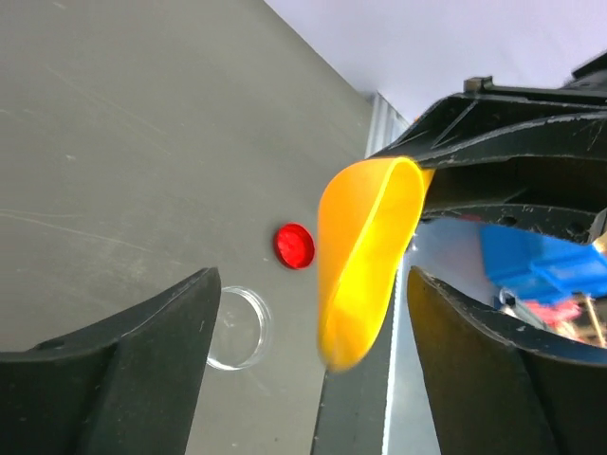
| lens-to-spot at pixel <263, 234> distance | 19.2in |
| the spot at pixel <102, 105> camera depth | 15.7in |
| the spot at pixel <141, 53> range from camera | 17.9in |
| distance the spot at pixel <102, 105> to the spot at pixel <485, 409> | 17.7in |
